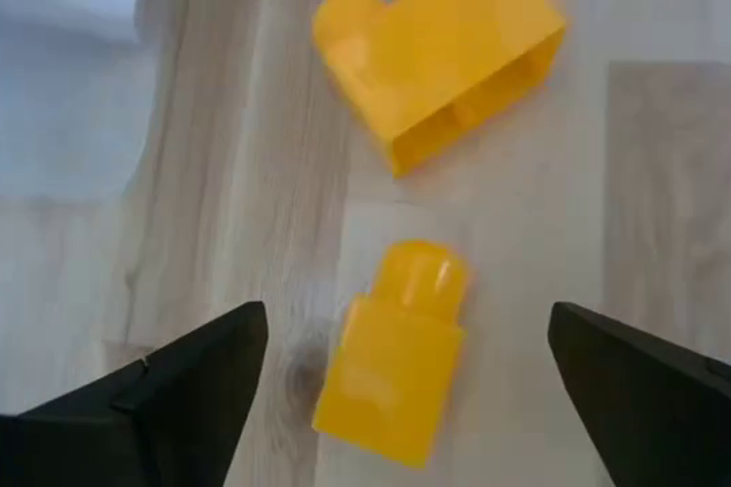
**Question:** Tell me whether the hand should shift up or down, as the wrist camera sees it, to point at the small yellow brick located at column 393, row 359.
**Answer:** Down.

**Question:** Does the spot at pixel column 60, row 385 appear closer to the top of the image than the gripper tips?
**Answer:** No.

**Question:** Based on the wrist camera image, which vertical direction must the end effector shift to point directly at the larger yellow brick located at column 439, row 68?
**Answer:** Up.

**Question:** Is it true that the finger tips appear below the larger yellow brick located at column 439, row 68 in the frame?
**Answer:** Yes.

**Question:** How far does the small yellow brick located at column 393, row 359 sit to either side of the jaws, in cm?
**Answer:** 0.5 centimetres to the left.

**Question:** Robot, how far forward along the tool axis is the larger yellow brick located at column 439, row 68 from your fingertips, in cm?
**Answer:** 4.0 centimetres.

